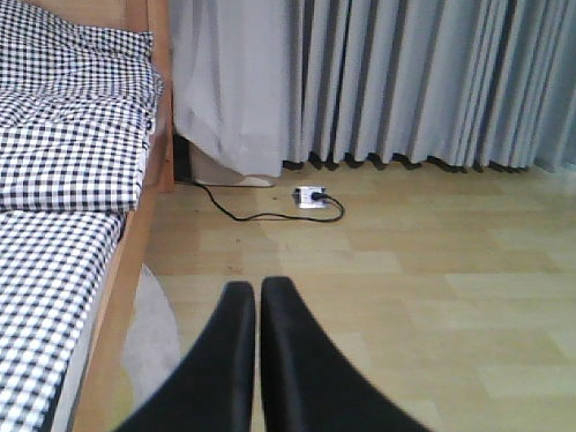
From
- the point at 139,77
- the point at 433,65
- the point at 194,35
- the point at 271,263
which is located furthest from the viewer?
the point at 433,65

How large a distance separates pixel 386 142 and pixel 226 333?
2.311 m

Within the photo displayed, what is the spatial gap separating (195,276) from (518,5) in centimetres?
153.8

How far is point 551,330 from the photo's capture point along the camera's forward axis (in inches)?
63.40

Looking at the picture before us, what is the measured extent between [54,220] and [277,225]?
1050 mm

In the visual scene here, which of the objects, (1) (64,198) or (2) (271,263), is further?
(2) (271,263)

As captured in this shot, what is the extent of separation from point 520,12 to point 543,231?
2.669ft

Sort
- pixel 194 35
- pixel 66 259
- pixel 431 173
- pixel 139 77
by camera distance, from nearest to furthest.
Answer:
pixel 66 259, pixel 139 77, pixel 194 35, pixel 431 173

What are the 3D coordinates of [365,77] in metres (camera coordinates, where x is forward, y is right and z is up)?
(2.213, 0.300, 0.536)

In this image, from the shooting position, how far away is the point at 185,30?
1937 millimetres

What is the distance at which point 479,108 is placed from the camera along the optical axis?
2.305 metres

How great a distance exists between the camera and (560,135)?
7.881ft

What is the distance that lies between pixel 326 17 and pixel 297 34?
0.404 ft

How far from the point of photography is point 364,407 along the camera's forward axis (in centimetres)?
7.5

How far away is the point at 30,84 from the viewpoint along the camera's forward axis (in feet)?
4.992

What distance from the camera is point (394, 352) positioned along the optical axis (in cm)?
148.8

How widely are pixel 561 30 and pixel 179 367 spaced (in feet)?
8.053

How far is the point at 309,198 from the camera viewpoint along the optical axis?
6.962 ft

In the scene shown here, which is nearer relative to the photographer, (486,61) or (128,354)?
(128,354)

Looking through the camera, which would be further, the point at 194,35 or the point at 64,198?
the point at 194,35

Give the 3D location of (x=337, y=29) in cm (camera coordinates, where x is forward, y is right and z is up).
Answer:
(208.8, 18.4, 68.8)

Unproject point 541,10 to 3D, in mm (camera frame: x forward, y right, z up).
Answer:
(2155, 942, 764)

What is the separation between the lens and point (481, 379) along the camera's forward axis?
1434mm
